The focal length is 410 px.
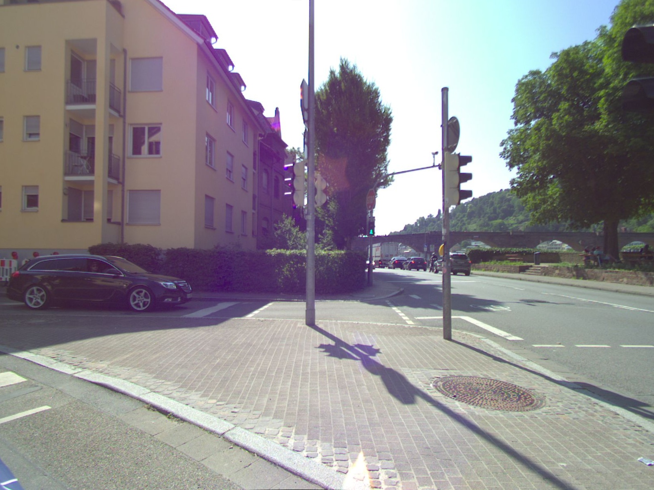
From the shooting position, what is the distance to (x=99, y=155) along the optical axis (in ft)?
50.8

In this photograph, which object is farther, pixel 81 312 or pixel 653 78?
pixel 81 312

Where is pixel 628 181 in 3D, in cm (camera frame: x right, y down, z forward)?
(2045, -419, 2925)

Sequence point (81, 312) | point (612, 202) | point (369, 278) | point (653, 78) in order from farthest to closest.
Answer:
point (612, 202)
point (369, 278)
point (81, 312)
point (653, 78)

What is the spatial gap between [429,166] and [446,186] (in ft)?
35.8

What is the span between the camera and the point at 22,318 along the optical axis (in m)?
8.16

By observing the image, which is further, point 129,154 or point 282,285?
point 129,154

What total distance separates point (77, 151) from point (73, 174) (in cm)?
326

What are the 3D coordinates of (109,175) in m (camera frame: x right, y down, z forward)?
(-9.00, -2.80, 16.26)

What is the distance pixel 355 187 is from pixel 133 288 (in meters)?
11.8

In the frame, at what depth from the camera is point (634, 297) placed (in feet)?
51.5

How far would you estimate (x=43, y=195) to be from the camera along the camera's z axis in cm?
1552

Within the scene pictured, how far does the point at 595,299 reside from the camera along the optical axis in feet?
47.1

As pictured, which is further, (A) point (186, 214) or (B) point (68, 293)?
(A) point (186, 214)

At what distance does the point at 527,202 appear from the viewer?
3540 cm

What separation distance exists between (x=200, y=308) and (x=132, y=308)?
1.89m

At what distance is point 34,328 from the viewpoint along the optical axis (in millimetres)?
7020

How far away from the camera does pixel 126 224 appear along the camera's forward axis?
55.0 feet

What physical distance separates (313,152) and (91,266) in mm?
6907

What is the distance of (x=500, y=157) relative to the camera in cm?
3337

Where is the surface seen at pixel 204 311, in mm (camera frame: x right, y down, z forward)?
(-3262, 1716, 10590)

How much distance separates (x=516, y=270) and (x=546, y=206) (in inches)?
211

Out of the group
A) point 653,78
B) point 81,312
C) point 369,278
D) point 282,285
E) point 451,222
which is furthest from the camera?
point 369,278
